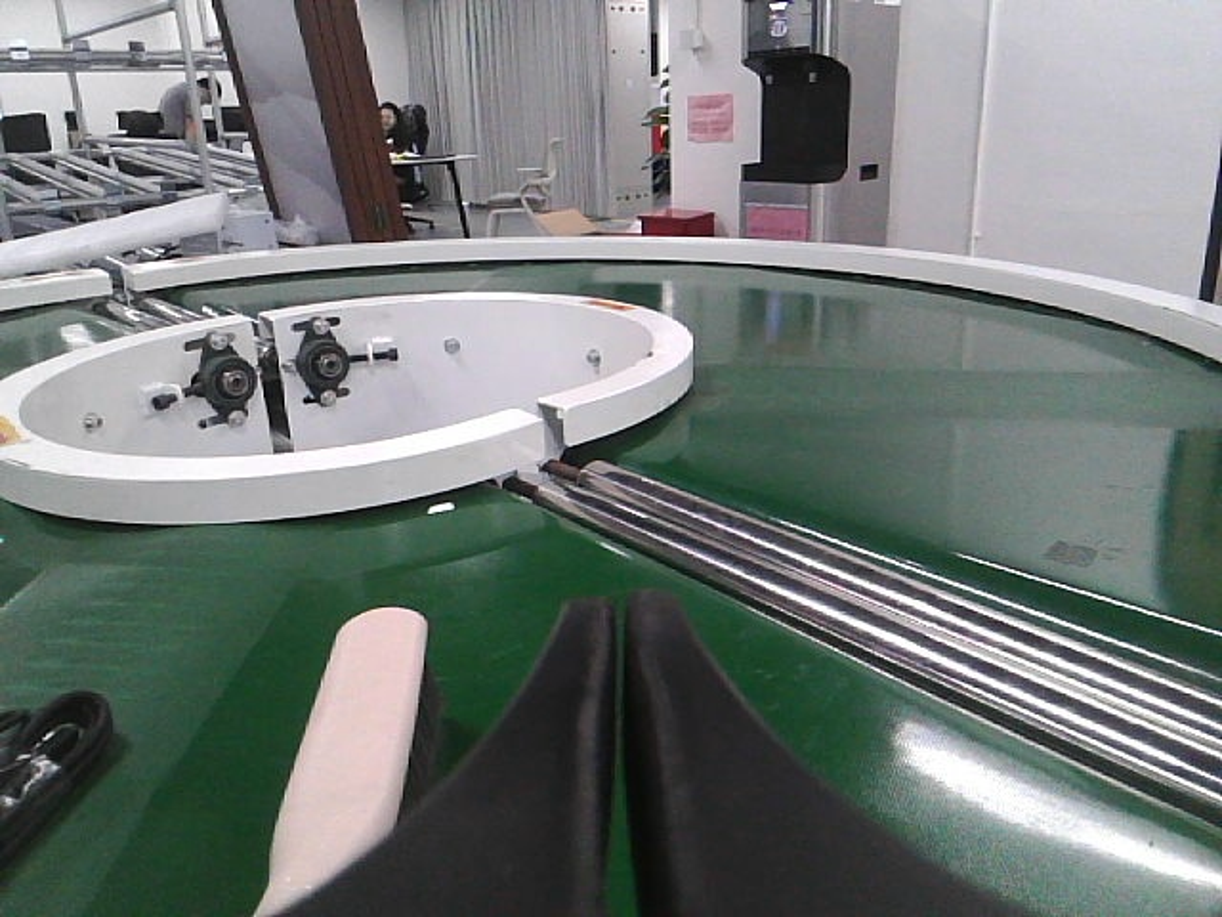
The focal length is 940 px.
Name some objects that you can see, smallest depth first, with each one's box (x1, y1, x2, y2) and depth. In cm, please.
1. metal rod: [533, 483, 1222, 818]; 38.0 cm
2. black plastic part: [0, 692, 113, 867]; 39.2 cm
3. metal rod: [579, 462, 1222, 751]; 41.9 cm
4. black plastic part: [183, 336, 258, 428]; 102.4 cm

